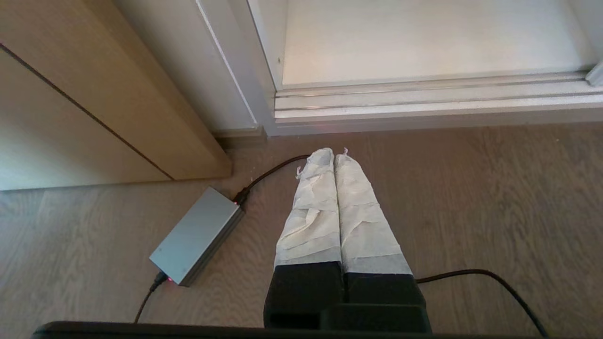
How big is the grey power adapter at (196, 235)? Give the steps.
True size ≈ 21.1 cm
Edges: (165, 277), (227, 197)
Size in pixels = √((227 - 165)² + (277 - 197)²) = 101 px
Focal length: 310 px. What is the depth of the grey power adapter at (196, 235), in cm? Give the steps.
Distance = focal length · true size / size in pixels = 310 · 21.1 / 101 = 64.8 cm
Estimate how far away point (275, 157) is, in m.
0.81
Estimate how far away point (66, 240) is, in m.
0.79
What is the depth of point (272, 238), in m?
0.72
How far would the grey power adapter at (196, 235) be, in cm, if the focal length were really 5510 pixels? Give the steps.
Distance = focal length · true size / size in pixels = 5510 · 21.1 / 101 = 1151.1 cm
